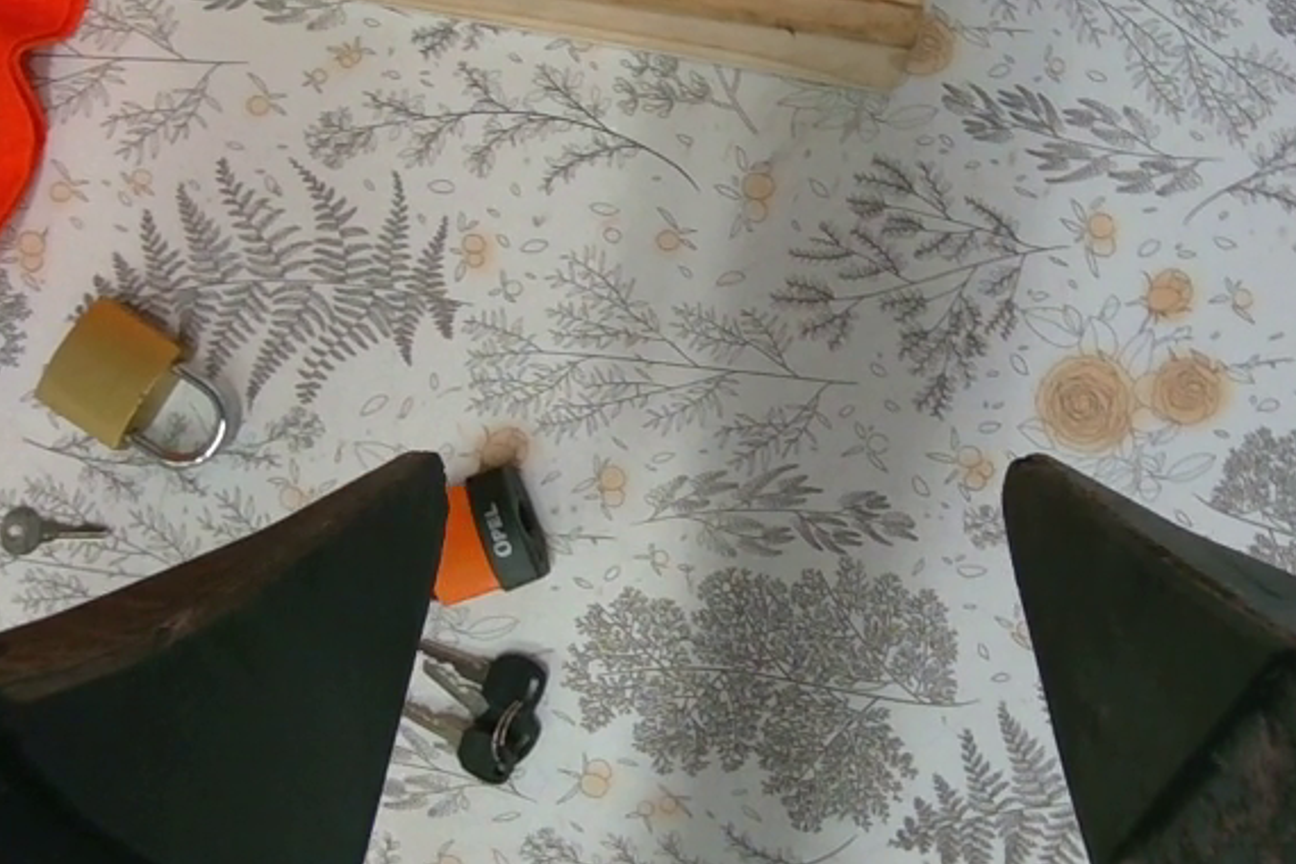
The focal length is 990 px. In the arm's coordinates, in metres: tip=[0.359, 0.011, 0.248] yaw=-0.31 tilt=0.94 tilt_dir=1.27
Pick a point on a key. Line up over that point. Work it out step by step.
Key: pixel (28, 528)
Where the gripper would land: (737, 437)
Gap right in the picture ≈ -0.284 m
Gap up in the picture ≈ -0.037 m
Picture right, in the arm's axes = (cos(yaw), sin(yaw)) = (cos(-0.31), sin(-0.31)) = (0.952, -0.305)
Picture up, in the arm's axes = (-sin(yaw), cos(yaw)) = (0.305, 0.952)
Move = gap right × picture right + gap up × picture up = -0.284 × (0.952, -0.305) + (-0.037) × (0.305, 0.952) = (-0.282, 0.051) m
Goal = tip + move = (0.359, 0.011) + (-0.282, 0.051) = (0.077, 0.062) m
Length of the move = √((-0.282)² + 0.051²) = 0.287 m
Lined up before the move (within 0.02 m)? 0.287 ≥ 0.02, so no
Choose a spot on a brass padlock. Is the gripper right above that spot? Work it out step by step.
Brass padlock: pixel (114, 369)
Where the gripper would land: (737, 437)
Gap right in the picture ≈ -0.239 m
Gap up in the picture ≈ 0.026 m
Picture right, in the arm's axes = (cos(yaw), sin(yaw)) = (cos(-0.31), sin(-0.31)) = (0.952, -0.305)
Picture up, in the arm's axes = (-sin(yaw), cos(yaw)) = (0.305, 0.952)
Move = gap right × picture right + gap up × picture up = -0.239 × (0.952, -0.305) + 0.026 × (0.305, 0.952) = (-0.220, 0.098) m
Goal = tip + move = (0.359, 0.011) + (-0.220, 0.098) = (0.139, 0.109) m
Length of the move = √((-0.220)² + 0.098²) = 0.241 m
Lined up (within 0.02 m)? 0.241 ≥ 0.02, so no
